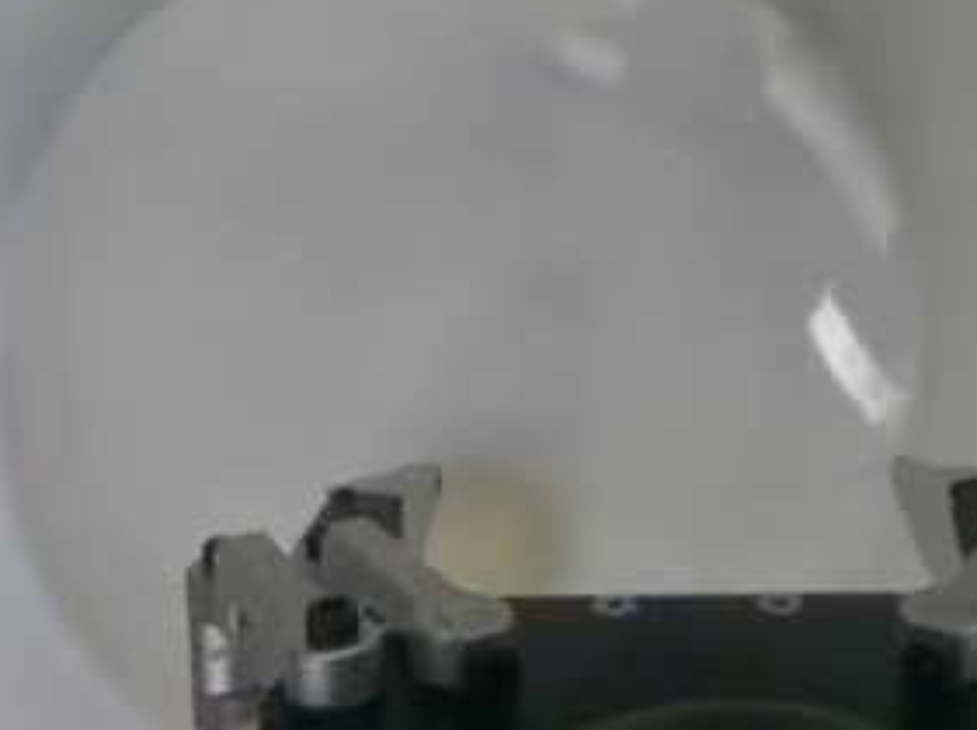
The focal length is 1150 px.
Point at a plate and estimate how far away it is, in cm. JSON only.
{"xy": [467, 224], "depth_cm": 39.5}
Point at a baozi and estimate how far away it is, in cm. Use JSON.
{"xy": [495, 516], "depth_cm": 40.7}
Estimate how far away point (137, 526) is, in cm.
37.5
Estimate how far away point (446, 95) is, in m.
0.39
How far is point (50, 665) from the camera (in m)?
0.37
